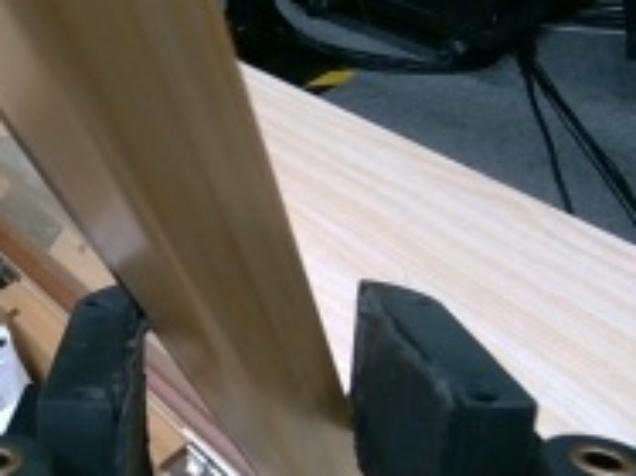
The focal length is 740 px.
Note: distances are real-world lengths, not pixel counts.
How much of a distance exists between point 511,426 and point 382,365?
21 millimetres

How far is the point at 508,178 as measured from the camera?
59.66 inches

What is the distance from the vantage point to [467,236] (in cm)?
40.6

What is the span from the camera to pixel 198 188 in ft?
0.223

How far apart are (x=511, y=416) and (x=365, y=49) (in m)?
1.798

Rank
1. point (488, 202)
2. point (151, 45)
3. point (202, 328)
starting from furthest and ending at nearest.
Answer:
1. point (488, 202)
2. point (202, 328)
3. point (151, 45)

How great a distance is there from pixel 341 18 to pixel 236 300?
6.123 feet

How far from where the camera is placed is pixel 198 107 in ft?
0.207

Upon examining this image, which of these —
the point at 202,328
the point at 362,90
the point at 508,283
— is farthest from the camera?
the point at 362,90

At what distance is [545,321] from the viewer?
0.363 meters

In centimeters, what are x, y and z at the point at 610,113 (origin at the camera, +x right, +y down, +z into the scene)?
(60.0, -25.6, 170.1)

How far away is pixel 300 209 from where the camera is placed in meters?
0.415

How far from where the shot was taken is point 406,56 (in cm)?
181.2

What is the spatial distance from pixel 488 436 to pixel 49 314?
0.204m

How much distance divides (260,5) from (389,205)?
1.353 metres

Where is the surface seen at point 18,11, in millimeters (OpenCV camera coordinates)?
(-21, -16, 50)

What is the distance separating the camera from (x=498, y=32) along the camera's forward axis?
1.767 m

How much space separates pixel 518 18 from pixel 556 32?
0.655 feet

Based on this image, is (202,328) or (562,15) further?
(562,15)

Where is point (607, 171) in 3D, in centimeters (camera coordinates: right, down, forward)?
(53.9, -12.3, 153.8)

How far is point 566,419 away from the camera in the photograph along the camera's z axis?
321 mm

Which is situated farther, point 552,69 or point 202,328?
point 552,69
